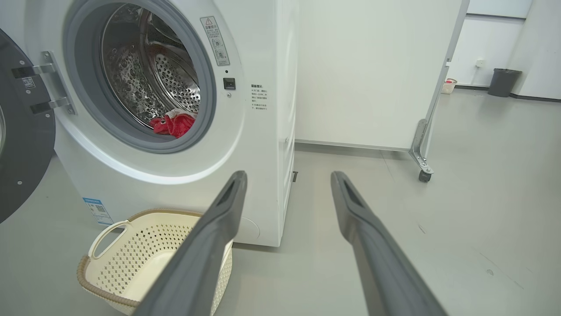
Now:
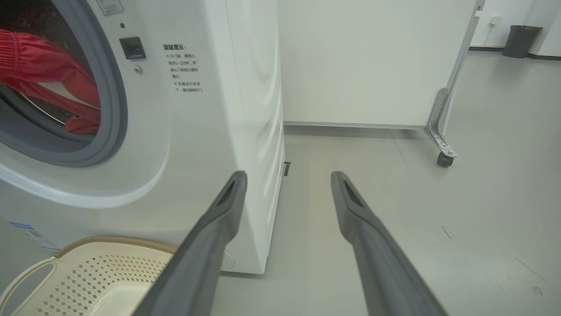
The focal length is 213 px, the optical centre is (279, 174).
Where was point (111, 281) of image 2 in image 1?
[159, 249]
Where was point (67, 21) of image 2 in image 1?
[193, 65]
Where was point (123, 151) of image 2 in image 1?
[200, 144]
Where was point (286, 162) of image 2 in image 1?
[294, 172]
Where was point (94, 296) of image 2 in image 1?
[146, 259]
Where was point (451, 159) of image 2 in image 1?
[429, 175]
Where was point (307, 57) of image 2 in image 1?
[316, 89]
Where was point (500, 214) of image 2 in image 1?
[466, 218]
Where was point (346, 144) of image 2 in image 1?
[345, 160]
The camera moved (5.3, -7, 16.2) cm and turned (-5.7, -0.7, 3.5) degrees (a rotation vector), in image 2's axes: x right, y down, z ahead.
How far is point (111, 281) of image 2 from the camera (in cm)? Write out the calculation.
In image 1: (159, 249)
Lens distortion: too large to triangulate
Estimated depth ≈ 46.3 cm
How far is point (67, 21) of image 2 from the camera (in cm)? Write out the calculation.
In image 1: (193, 65)
Lens distortion: too large to triangulate
Estimated depth ≈ 20.3 cm
